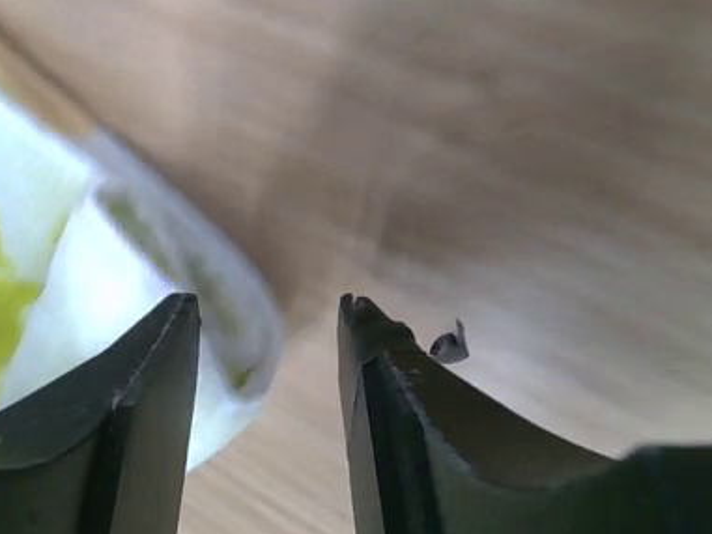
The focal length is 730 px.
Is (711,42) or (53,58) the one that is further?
(53,58)

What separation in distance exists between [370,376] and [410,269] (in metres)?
0.05

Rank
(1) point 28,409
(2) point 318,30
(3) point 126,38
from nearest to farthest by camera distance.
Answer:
(1) point 28,409
(2) point 318,30
(3) point 126,38

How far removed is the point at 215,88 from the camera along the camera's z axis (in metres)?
0.15

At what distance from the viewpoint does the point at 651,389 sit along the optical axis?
146 mm

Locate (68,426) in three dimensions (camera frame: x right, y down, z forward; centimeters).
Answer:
(-3.2, 1.8, 7.9)

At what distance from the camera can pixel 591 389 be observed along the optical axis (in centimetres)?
15.2

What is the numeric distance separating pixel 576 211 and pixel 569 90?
0.88 inches

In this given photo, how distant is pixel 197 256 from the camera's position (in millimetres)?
170

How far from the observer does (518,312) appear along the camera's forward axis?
0.15 m

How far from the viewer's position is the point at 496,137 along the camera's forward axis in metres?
0.13

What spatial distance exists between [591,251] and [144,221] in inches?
3.83

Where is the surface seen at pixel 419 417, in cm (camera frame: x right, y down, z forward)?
(0.7, 1.7, 8.8)

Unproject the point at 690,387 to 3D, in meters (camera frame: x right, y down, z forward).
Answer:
(0.061, 0.022, 0.142)

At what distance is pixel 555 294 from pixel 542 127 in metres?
0.03

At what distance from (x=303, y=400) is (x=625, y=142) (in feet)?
0.36

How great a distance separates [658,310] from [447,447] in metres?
0.07

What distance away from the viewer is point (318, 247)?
16.3 centimetres

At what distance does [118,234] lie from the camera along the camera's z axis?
0.17m

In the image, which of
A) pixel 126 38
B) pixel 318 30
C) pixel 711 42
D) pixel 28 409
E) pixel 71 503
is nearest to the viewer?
pixel 71 503

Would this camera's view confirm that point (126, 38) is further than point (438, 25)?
Yes

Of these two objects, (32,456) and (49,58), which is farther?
(49,58)

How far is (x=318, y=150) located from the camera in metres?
0.15
